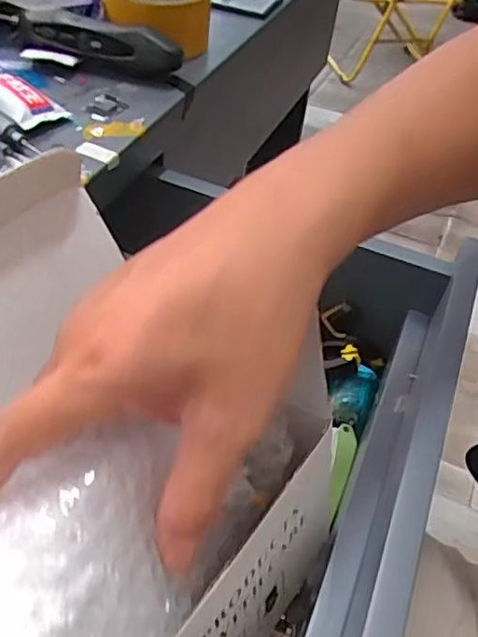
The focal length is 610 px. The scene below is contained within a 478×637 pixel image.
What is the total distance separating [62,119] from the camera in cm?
45.8

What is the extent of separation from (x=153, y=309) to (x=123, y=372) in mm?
24

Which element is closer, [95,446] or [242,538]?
[95,446]

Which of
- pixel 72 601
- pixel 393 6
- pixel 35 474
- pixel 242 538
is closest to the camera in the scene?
pixel 72 601

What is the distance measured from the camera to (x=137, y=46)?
50.5 centimetres

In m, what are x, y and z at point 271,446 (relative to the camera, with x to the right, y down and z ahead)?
(0.014, 0.057, 0.267)

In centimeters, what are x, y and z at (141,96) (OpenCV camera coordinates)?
(-8.0, -18.2, 50.3)

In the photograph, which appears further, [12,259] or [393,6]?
[393,6]

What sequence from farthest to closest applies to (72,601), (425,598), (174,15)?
(174,15), (425,598), (72,601)

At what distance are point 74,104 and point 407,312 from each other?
31.4 cm

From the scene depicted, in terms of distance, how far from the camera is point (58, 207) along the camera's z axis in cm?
28.8

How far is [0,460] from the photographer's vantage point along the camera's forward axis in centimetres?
21.3

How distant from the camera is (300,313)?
0.222 m

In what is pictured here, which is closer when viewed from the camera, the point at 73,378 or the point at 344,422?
the point at 73,378

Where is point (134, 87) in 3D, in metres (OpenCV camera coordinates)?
(-0.087, -0.193, 0.513)

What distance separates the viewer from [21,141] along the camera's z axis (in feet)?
1.379

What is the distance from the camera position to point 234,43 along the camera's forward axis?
60.4cm

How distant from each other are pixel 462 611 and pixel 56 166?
1.291 feet

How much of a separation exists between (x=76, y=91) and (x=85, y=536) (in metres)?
0.393

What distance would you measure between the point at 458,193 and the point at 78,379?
214 millimetres

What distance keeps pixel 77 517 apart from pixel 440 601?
320 millimetres

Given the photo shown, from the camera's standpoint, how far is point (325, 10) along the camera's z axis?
2.782 ft

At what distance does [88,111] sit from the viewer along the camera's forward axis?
18.84 inches
